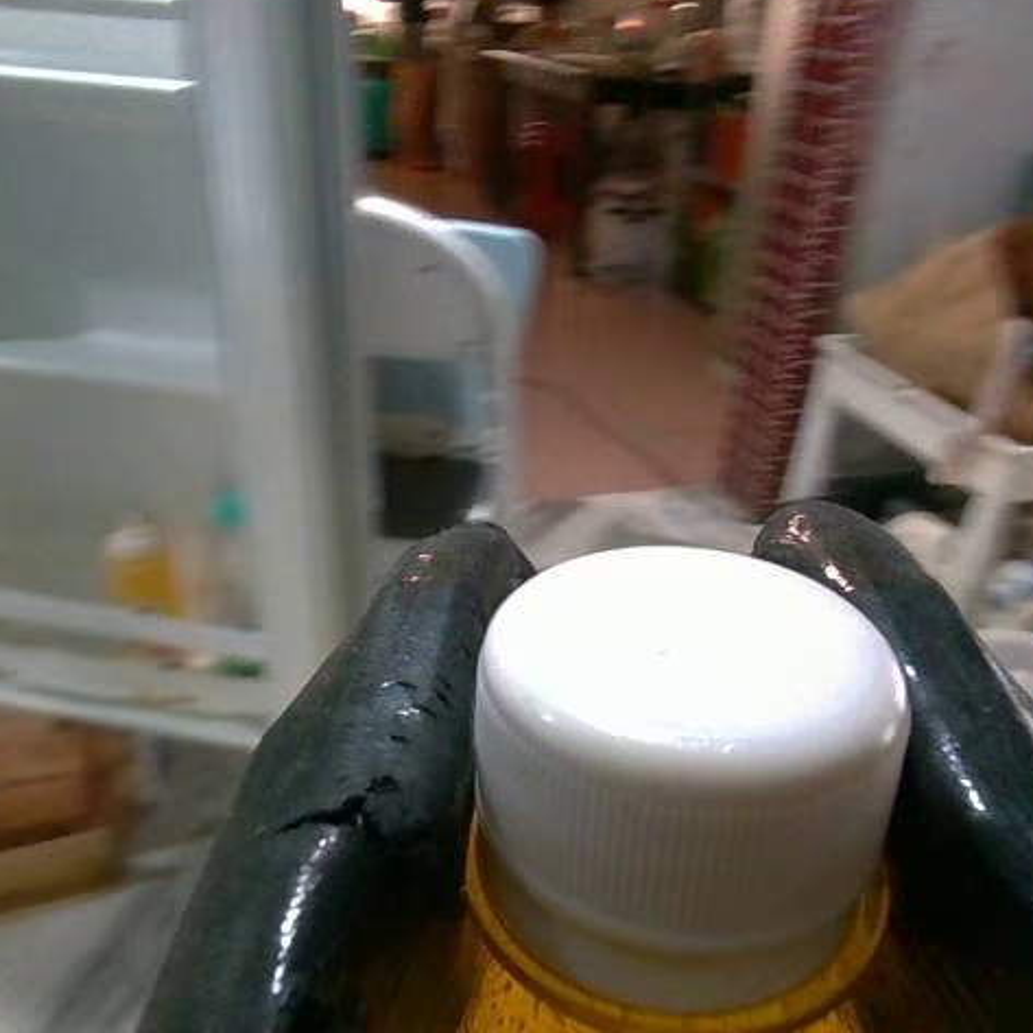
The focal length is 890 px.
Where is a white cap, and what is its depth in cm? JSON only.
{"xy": [691, 715], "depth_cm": 5.6}
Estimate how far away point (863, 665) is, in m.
0.060
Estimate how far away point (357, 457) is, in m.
0.727
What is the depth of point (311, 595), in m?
0.759
